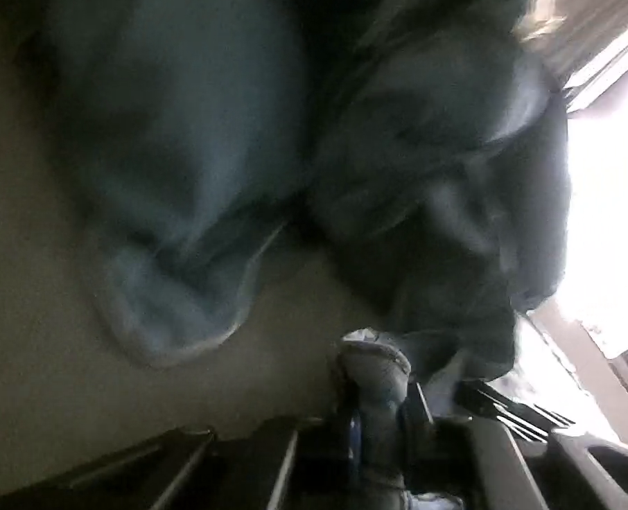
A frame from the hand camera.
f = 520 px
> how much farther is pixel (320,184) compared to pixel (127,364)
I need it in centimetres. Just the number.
21.5
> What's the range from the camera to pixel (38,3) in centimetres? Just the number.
23.2
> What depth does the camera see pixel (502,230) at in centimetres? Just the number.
46.2
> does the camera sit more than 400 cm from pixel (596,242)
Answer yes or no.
no
